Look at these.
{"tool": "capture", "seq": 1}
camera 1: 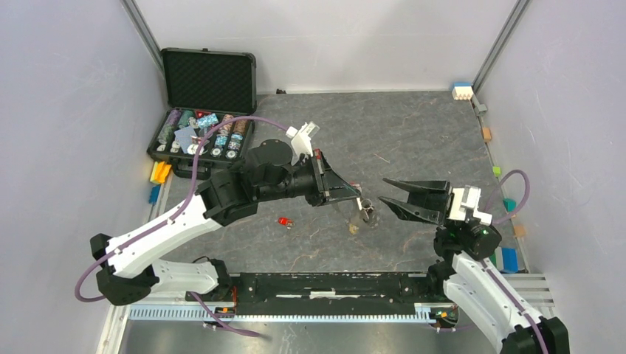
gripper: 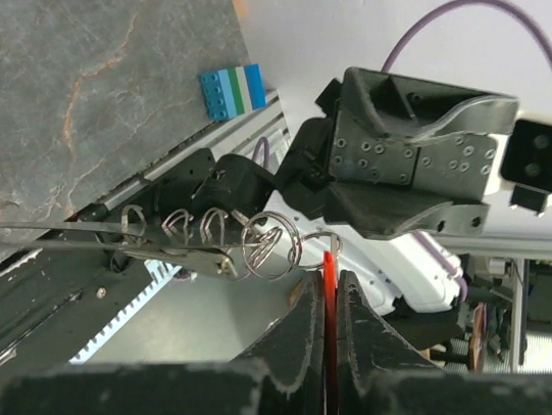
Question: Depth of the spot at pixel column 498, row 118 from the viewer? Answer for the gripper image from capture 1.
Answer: 0.228 m

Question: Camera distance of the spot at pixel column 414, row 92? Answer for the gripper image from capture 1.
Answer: 0.227 m

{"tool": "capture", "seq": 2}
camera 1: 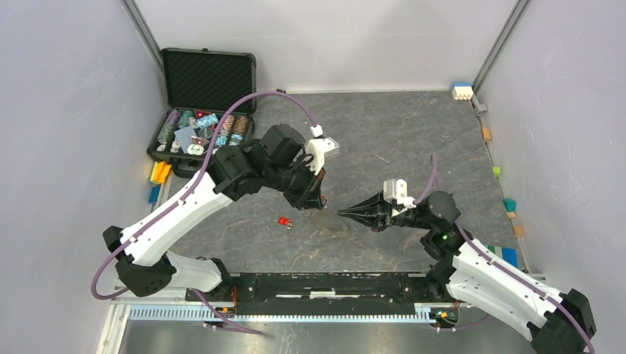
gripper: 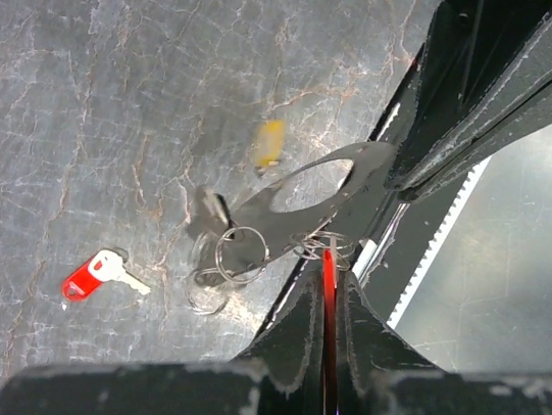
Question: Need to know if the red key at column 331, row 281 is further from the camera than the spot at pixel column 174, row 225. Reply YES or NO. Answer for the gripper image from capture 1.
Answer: NO

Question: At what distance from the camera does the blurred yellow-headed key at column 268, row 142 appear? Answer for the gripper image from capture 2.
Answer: 0.411 m

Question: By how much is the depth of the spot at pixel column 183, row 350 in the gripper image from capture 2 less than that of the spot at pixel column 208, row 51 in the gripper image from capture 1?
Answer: 0.219 m

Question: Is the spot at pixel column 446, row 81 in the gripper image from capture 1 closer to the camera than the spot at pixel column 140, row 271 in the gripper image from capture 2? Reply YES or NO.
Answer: NO

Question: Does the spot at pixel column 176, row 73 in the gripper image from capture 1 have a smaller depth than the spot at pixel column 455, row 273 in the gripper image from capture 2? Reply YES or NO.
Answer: NO

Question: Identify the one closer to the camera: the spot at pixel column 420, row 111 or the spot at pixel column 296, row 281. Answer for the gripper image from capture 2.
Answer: the spot at pixel column 420, row 111

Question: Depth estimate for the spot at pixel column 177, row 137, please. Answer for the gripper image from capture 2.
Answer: 0.394 m

